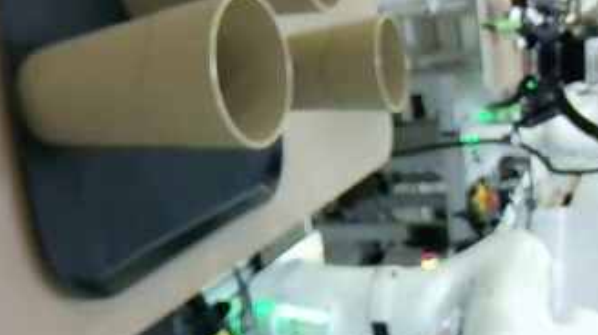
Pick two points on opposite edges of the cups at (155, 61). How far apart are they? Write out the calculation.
True size ≈ 7.5 cm
Opposite edges: (155, 11), (155, 146)
Apparent size = 146 - 11 = 135 px
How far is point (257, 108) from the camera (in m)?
0.390
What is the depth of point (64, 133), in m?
0.397
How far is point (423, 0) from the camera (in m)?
2.180
